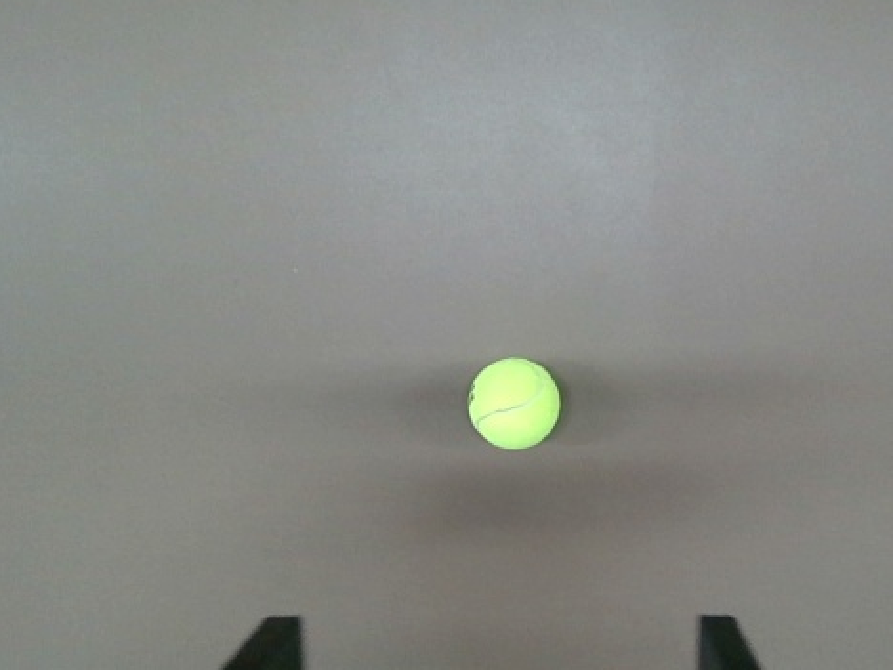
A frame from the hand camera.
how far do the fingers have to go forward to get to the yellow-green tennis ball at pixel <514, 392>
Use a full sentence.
The axial distance from the jaws to the yellow-green tennis ball at pixel <514, 392> is 338 mm.
